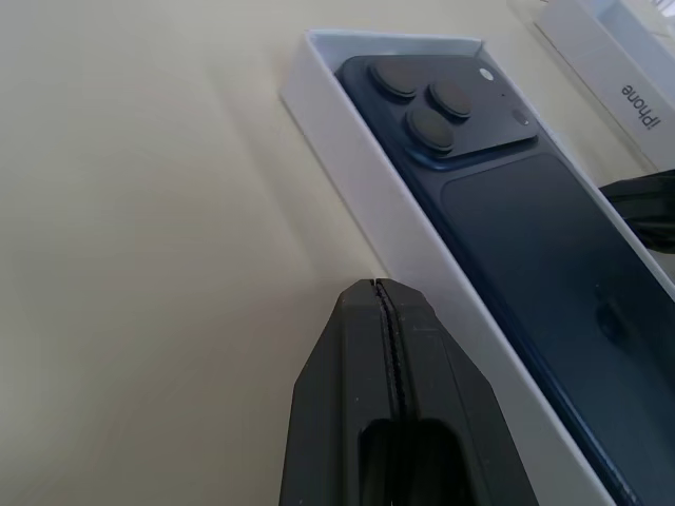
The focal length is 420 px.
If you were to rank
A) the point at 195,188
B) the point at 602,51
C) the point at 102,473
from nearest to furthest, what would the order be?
the point at 102,473 → the point at 195,188 → the point at 602,51

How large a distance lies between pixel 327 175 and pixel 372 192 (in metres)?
0.019

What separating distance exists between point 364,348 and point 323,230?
5.1 cm

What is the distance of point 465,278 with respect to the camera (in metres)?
0.093

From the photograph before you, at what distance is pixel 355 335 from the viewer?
6.9cm

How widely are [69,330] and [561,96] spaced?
26.3 cm

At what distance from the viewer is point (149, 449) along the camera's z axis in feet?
0.240

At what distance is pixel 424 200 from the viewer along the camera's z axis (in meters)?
0.102

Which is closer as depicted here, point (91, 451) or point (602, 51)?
point (91, 451)

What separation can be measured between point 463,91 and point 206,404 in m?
0.116

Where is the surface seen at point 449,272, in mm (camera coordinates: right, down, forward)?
(25, 4, 93)

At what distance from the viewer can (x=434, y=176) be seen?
0.347ft

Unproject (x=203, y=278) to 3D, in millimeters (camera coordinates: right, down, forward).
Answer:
(-30, 5, 92)

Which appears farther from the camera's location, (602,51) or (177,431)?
(602,51)

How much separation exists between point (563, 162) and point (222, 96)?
11.4cm

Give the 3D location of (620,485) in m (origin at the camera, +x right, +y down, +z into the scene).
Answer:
(0.056, 0.046, 0.082)

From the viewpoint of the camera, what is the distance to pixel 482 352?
0.091m

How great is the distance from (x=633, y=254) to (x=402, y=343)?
10.4 cm

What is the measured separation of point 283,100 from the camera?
12.7 centimetres

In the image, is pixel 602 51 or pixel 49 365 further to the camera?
pixel 602 51

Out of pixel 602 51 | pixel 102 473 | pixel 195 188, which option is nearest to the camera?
pixel 102 473

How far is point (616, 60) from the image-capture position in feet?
0.782

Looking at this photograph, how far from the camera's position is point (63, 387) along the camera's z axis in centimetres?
7.3
